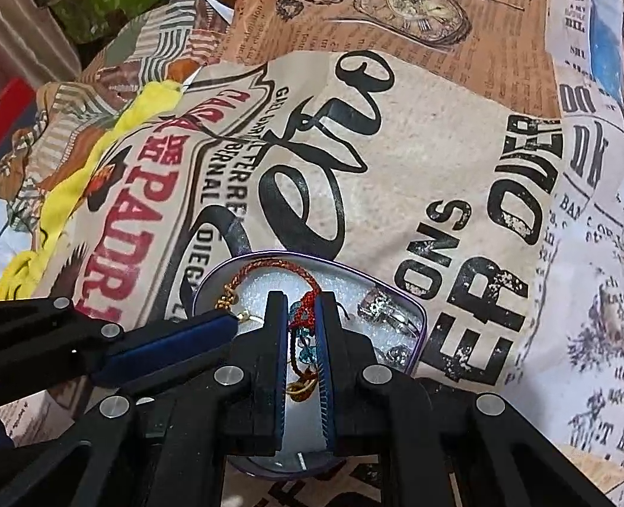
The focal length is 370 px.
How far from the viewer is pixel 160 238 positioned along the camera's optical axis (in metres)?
0.210

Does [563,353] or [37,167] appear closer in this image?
[563,353]

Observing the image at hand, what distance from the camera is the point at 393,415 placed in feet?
0.228

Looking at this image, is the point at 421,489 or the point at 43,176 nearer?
the point at 421,489

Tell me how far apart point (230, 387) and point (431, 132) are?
0.642ft

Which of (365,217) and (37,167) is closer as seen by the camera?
(365,217)

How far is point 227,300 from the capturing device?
0.168 meters

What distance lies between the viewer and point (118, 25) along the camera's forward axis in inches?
32.84

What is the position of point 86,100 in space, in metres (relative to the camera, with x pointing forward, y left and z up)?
(0.678, 0.524, 0.344)

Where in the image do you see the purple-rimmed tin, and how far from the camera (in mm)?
[418,317], 146 mm

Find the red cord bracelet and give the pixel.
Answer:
(303, 317)

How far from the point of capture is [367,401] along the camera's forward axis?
0.257ft

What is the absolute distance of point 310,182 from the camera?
7.64 inches

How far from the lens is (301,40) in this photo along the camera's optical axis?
11.47 inches

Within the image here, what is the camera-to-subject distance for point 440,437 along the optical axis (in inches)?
2.70

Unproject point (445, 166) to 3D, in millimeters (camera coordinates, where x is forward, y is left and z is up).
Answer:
(199, -78, 49)

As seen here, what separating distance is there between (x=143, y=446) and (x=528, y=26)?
19.34 inches

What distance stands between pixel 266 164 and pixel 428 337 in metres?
0.129

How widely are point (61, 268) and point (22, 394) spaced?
0.150 metres
